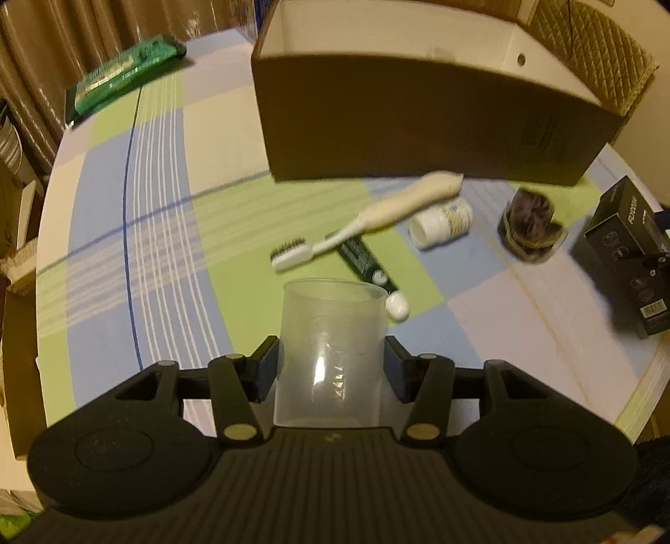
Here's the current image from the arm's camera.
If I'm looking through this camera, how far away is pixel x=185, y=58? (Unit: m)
It's roughly 0.390 m from the lens.

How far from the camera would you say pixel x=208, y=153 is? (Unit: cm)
I'd say 28.2 cm.

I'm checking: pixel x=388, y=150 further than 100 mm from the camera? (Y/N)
Y

